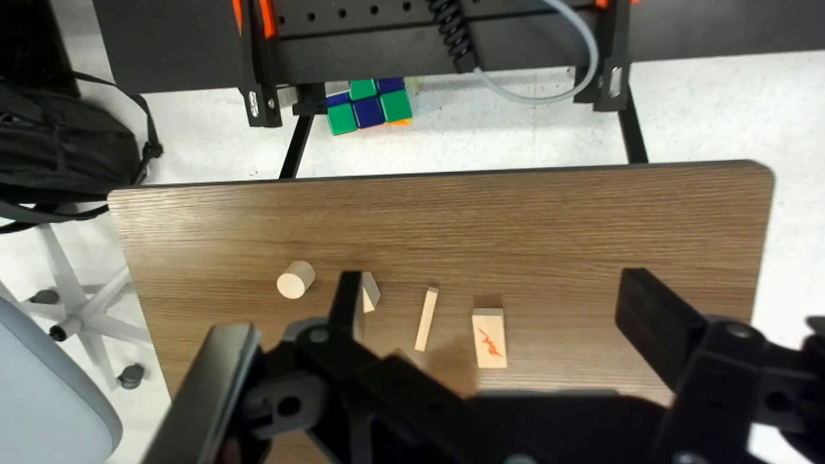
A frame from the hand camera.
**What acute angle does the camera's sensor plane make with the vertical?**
roughly 63 deg

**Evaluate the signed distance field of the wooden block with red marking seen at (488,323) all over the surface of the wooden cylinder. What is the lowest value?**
roughly 16 cm

